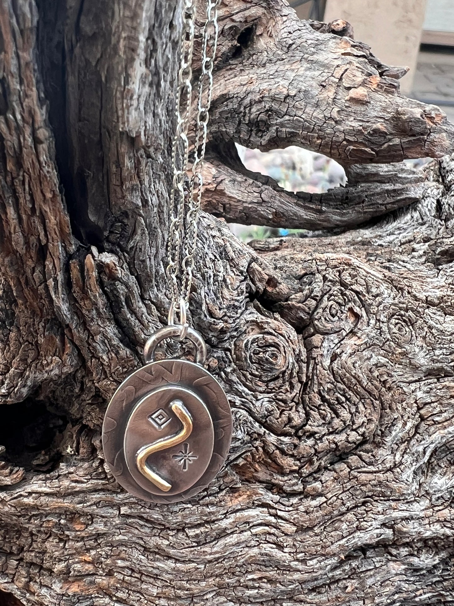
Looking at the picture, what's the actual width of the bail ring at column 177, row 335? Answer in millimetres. Around 13mm across.
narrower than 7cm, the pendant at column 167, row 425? Yep
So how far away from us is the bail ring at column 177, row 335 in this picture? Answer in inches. Close to 7in.
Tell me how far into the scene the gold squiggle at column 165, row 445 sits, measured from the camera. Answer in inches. The gold squiggle at column 165, row 445 sits about 7in away.
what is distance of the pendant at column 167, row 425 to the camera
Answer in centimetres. The depth is 18cm.
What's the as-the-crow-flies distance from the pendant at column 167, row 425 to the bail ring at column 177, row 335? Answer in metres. ~0.02m
